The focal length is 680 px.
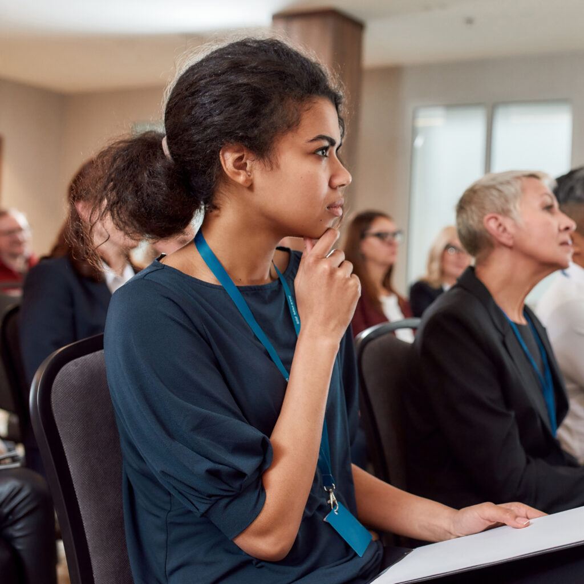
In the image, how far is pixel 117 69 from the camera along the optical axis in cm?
841

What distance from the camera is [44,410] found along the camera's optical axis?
39.5 inches

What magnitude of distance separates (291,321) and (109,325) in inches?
12.5

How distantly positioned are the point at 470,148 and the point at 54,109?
591 cm

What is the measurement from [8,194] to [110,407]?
897 cm

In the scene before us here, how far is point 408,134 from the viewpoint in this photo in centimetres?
777

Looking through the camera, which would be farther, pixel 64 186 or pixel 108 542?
pixel 64 186

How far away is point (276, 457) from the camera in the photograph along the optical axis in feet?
3.12

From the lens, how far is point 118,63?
8.14 m

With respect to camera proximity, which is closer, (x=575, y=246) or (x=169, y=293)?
(x=169, y=293)

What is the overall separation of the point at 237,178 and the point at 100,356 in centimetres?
37

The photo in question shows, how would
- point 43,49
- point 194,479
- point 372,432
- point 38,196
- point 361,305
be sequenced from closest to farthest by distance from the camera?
point 194,479
point 372,432
point 361,305
point 43,49
point 38,196

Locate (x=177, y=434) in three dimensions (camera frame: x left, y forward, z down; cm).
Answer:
(16, 92, 19)

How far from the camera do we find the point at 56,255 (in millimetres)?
2496

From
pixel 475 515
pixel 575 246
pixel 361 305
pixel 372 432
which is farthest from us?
pixel 361 305

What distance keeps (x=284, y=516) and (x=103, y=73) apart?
28.4 feet

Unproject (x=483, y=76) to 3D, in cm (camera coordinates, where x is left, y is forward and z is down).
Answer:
(-208, 735, -233)

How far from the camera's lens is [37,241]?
968 centimetres

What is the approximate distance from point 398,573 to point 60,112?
10.1m

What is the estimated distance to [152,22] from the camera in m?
6.69

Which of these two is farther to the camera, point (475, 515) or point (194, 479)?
point (475, 515)

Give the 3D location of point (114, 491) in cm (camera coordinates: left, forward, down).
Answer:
(28, 105, 31)

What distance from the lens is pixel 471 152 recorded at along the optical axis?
7496 millimetres
